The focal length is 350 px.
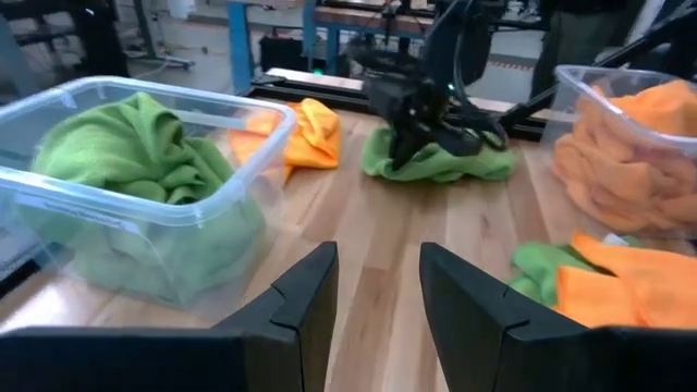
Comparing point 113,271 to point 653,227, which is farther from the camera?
point 653,227

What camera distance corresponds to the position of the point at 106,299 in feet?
1.109

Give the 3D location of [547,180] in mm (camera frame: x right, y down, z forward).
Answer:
(313, -30, 560)

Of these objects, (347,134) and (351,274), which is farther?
(347,134)

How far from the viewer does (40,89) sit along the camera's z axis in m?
2.698

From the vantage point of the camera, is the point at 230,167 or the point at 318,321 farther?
the point at 230,167

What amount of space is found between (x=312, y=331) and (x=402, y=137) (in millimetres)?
419

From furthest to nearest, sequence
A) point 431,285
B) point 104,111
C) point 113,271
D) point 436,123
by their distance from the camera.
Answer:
point 436,123
point 104,111
point 113,271
point 431,285

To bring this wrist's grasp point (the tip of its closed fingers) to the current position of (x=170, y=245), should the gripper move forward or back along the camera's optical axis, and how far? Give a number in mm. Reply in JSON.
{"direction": "forward", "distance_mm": 154}

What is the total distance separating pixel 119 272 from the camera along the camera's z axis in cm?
31.5

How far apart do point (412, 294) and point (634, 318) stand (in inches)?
7.61

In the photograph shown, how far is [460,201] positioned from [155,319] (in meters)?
0.395

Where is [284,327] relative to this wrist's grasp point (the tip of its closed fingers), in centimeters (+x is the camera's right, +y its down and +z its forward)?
(-2.1, 0.2, -5.2)

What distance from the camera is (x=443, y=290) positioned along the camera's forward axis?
0.084 metres

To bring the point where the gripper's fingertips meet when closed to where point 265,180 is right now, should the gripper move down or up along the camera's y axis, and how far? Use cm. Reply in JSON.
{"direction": "up", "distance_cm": 3.7}

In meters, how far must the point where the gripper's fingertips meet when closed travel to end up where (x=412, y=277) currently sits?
0.291

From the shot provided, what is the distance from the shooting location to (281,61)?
2.795 meters

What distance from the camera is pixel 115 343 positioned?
35 mm

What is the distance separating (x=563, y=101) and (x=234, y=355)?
64.6cm

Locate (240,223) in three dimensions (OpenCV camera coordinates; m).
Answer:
(-0.100, 0.022, 0.318)

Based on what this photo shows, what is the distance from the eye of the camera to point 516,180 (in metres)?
0.555

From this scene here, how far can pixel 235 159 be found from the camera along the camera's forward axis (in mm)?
396

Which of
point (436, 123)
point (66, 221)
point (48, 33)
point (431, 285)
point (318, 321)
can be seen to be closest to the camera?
point (318, 321)

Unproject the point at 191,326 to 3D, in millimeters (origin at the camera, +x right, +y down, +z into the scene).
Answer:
(-148, 117, 323)

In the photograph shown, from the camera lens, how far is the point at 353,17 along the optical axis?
158.0cm

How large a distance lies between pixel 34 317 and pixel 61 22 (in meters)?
3.851

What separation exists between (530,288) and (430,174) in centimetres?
21.2
